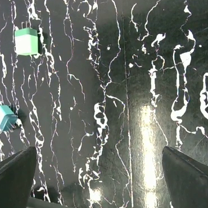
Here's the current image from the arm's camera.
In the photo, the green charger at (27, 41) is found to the left of the gripper.
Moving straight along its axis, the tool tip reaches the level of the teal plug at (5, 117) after 0.23m.
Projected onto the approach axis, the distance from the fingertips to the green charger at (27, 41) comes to 0.30m.
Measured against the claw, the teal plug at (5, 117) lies left.
